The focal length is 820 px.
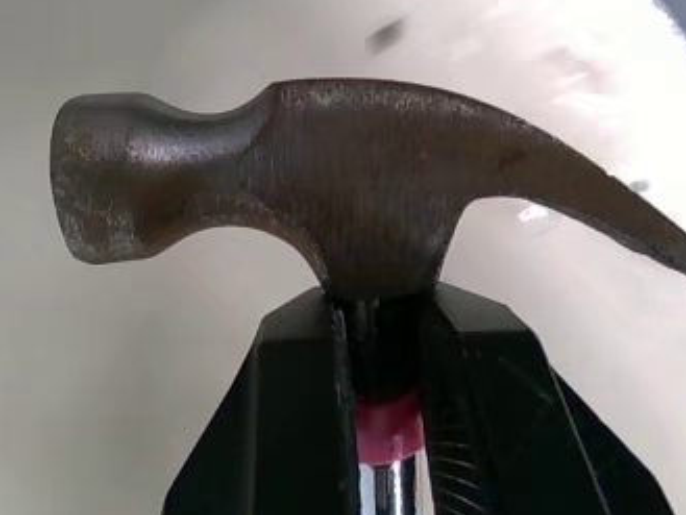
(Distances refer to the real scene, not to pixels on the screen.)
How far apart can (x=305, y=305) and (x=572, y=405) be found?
29 mm

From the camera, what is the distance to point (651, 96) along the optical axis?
138 millimetres

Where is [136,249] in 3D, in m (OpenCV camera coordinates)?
(-0.023, -0.001, 0.090)

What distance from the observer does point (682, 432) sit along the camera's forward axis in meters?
0.142

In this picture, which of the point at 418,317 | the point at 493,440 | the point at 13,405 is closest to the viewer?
the point at 493,440

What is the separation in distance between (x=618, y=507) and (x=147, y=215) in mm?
53

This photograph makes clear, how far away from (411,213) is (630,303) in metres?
0.068

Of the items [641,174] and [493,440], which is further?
[641,174]

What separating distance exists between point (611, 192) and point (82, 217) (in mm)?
57

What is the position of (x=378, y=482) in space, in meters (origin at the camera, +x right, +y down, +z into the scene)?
(0.004, 0.026, 0.096)

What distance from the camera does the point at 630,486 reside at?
0.067 meters

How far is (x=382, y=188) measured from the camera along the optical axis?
0.283 ft

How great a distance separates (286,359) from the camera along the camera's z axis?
0.074 metres

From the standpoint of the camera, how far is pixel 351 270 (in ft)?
0.288

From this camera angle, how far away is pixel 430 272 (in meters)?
0.088

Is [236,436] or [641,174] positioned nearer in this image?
[236,436]

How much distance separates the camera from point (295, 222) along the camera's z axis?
3.42 inches

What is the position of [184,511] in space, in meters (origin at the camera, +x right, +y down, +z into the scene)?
(-0.013, 0.020, 0.065)

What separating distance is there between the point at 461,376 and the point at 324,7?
0.078 metres

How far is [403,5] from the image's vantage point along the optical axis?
133mm

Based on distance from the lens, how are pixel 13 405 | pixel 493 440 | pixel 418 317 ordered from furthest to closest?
pixel 13 405, pixel 418 317, pixel 493 440

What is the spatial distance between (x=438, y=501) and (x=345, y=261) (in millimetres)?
26
